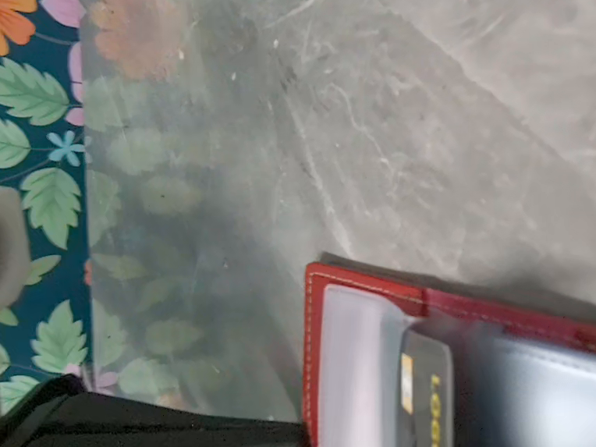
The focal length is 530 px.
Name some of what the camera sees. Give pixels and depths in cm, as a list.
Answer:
- dark card (426,425): 10.4 cm

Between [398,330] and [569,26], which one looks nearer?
[569,26]

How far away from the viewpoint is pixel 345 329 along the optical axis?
14.9 centimetres

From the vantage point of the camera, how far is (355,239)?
0.501ft

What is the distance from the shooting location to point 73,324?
671 millimetres

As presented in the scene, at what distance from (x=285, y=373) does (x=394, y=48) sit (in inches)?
4.47

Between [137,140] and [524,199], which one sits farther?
[137,140]

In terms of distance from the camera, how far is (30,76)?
2.031 feet

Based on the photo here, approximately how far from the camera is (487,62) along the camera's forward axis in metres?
0.11

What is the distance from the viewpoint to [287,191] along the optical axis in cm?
19.1

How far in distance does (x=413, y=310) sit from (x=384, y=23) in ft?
0.23

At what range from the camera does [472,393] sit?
0.10m

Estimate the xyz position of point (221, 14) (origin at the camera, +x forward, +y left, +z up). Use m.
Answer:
(0.242, 0.027, 0.078)

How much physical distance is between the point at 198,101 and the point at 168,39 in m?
0.06

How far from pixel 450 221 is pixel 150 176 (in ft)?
0.89

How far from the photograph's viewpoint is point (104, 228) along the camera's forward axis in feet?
1.65

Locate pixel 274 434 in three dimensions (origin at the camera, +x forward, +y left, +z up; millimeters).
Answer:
(169, 7, -63)

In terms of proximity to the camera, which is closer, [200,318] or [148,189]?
[200,318]
